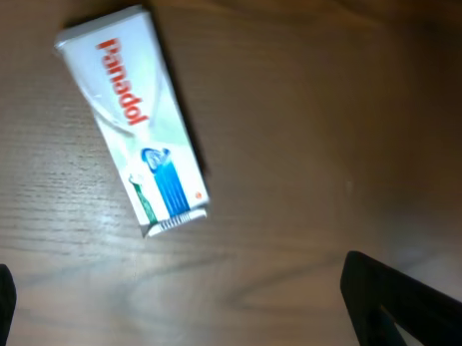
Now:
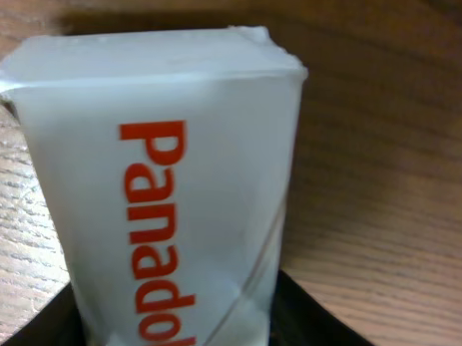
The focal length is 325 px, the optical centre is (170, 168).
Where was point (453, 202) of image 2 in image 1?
[230, 65]
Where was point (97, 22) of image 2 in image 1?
[68, 24]
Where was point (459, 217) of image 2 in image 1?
[236, 71]
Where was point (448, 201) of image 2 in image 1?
[228, 65]
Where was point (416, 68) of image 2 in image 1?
[190, 14]
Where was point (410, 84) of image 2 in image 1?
[190, 20]
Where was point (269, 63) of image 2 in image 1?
[122, 22]
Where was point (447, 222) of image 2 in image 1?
[232, 74]
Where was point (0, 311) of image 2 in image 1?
[53, 167]
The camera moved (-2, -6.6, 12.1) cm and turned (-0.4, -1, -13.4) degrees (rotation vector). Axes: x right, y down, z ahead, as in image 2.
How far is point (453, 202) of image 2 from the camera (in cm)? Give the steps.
Same point in image 1: (230, 65)
Lens distortion: small
Corrected for the turn = (230, 65) rotated by (0.4, 1, 13.4) degrees = (259, 80)
Parallax in x = 259 - 453 = -194 px
Pixels from centre = 259 - 170 = 89 px
Depth = (focal length * move right - pixels from centre * move ahead) / parallax = (325 * (-2) - 89 * 12.1) / (-194) = (-650 - 1076.9) / (-194) = -1726.9 / (-194) = 8.9 cm
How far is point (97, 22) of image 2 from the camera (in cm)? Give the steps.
Same point in image 1: (68, 24)
Lens distortion: small
Corrected for the turn = (68, 24) rotated by (0.4, 1, 13.4) degrees = (110, 3)
Parallax in y = 3 - 22 = -19 px
Pixels from centre = 3 - 168 = -165 px
Depth = (focal length * move down - pixels from centre * move ahead) / parallax = (325 * (-6.6) - (-165) * 12.1) / (-19) = (-2145 - (-1996.5)) / (-19) = -148.5 / (-19) = 7.8 cm
